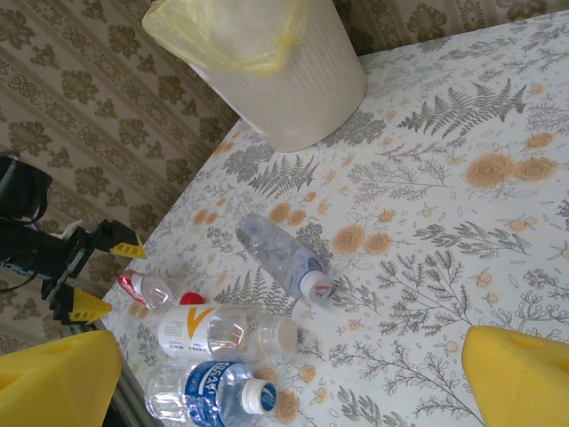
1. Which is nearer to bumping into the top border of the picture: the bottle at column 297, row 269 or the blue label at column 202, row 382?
the bottle
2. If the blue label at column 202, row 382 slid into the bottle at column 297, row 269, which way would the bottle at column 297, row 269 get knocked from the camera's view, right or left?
right
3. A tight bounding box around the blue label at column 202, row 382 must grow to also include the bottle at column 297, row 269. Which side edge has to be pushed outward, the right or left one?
right
